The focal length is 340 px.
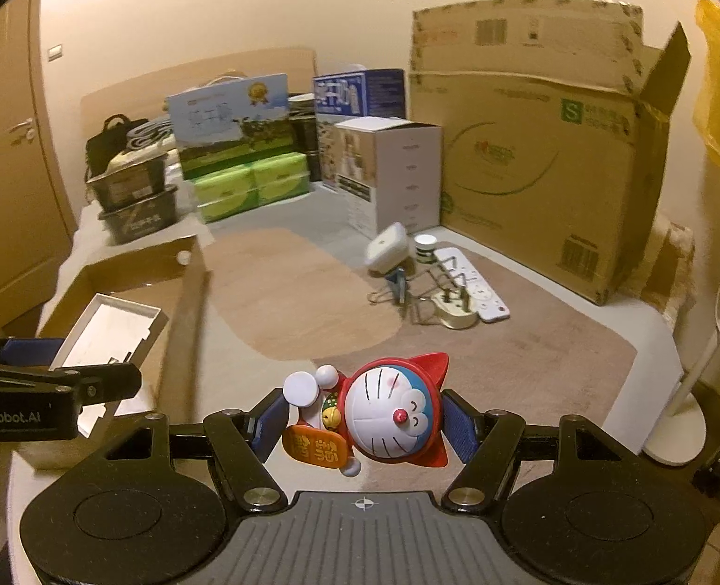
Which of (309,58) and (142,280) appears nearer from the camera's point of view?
(142,280)

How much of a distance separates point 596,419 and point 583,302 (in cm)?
19.5

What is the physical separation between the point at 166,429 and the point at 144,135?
4.765 feet

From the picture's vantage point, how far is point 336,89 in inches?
24.76

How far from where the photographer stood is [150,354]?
35.8 cm

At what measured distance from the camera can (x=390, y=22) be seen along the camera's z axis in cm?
120.0

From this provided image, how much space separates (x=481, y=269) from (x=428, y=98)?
11.74 inches

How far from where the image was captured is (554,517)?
44 mm

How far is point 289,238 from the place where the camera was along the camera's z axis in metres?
0.591

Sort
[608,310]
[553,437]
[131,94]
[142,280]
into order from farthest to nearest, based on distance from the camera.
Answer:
[131,94] > [142,280] > [608,310] > [553,437]

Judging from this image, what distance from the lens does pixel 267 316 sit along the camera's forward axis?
41.5 centimetres

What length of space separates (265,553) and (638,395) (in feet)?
1.263

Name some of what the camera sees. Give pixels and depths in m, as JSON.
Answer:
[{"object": "tray", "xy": [107, 332], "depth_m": 0.182}, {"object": "open cardboard box", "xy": [187, 293], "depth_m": 0.375}, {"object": "binder clip", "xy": [394, 282], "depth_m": 0.397}, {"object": "white power strip", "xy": [472, 288], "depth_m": 0.417}]

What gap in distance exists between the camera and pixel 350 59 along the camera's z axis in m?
1.521

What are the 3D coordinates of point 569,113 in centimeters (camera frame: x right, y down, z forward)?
(24.8, -21.9, 32.3)

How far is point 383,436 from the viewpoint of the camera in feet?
0.370

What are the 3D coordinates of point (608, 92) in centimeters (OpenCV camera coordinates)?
(27.5, -22.9, 26.7)

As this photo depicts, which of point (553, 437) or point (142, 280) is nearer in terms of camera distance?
point (553, 437)
